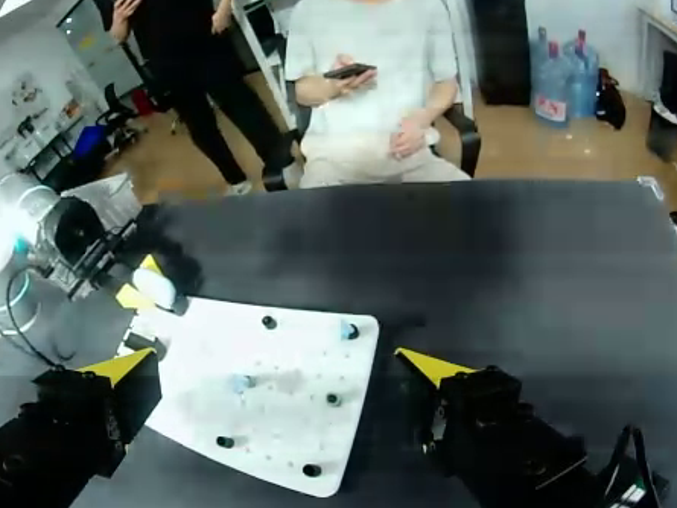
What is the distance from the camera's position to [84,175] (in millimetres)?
2714

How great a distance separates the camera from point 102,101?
336.3 centimetres

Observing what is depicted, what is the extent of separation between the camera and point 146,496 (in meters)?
0.20

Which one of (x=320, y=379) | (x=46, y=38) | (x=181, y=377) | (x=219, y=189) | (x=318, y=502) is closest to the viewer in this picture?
(x=318, y=502)

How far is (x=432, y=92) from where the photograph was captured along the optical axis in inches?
32.77

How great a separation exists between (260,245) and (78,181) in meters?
3.63

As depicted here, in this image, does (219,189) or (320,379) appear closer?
(320,379)

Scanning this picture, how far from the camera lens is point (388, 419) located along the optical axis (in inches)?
8.90

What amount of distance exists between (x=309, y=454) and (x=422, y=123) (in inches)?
30.69

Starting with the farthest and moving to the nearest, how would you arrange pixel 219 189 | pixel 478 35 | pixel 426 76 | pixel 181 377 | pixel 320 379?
pixel 219 189
pixel 478 35
pixel 426 76
pixel 181 377
pixel 320 379

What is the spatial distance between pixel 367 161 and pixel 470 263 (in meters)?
0.56

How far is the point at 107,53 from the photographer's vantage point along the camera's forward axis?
296.9cm

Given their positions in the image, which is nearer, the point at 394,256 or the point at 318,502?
the point at 318,502

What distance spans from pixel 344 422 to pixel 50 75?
496.4cm

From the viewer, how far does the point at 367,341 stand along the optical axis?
266 millimetres

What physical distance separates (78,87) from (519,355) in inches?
201.62

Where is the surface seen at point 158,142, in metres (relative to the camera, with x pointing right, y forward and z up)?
(-1.874, 2.894, 1.201)

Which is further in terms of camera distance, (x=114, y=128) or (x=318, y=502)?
(x=114, y=128)

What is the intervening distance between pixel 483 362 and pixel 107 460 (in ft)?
0.83

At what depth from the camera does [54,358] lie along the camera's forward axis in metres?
0.34

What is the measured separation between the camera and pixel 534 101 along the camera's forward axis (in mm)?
1490

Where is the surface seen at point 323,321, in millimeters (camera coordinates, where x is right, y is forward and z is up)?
(-13, 289, -61)

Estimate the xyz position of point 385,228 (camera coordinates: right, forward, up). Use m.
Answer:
(0.052, 0.349, 0.027)
